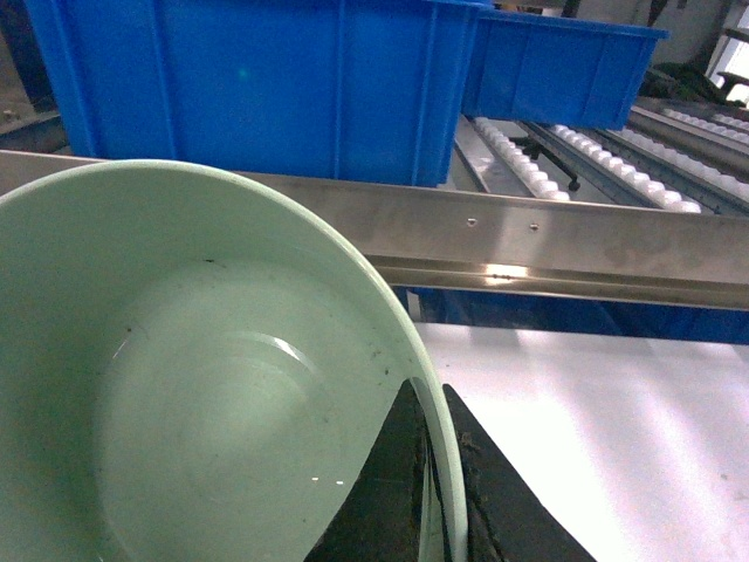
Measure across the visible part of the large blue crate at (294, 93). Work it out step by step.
True size ≈ 32.7 cm
Opposite edges: (55, 93), (461, 93)
Size in pixels = 461 - 55 = 406 px
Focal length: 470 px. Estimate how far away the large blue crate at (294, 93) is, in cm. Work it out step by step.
Distance = focal length * true size / size in pixels = 470 * 32.7 / 406 = 37.9 cm
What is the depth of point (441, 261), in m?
0.456
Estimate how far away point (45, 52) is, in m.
0.355
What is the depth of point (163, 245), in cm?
10.5
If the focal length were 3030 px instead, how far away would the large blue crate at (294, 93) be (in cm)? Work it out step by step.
Distance = focal length * true size / size in pixels = 3030 * 32.7 / 406 = 244.0 cm
